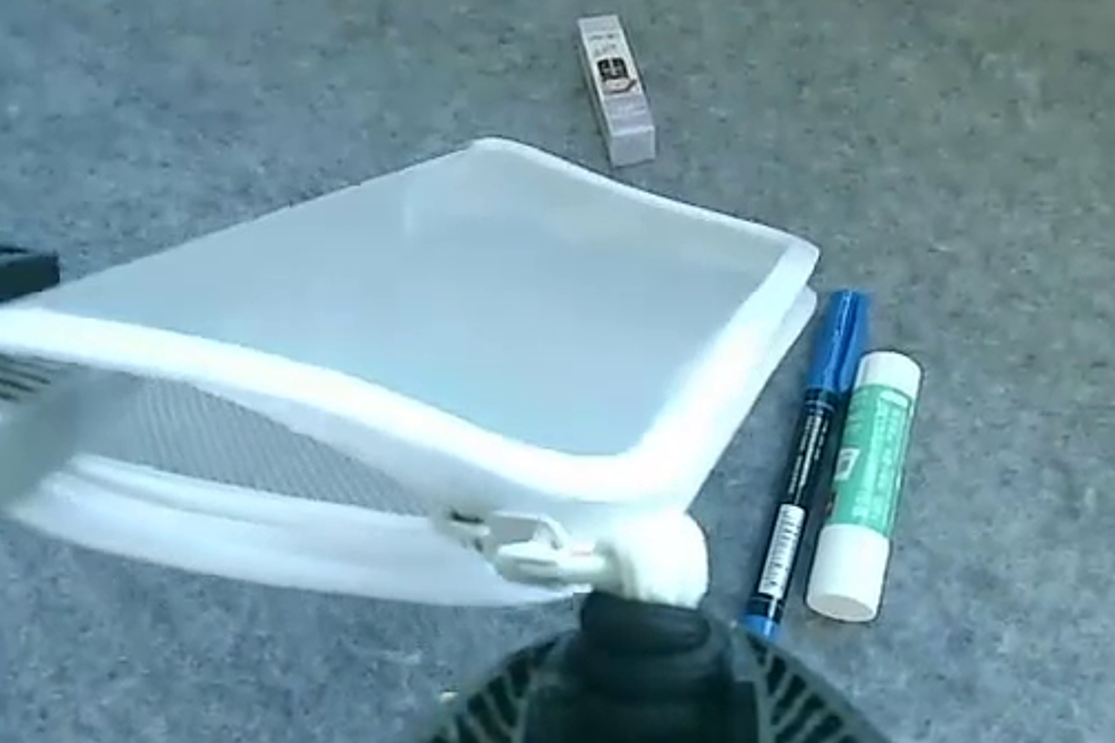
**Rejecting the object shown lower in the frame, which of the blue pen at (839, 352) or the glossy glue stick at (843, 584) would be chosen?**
The blue pen.

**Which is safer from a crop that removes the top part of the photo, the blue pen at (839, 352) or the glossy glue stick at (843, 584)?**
The glossy glue stick.

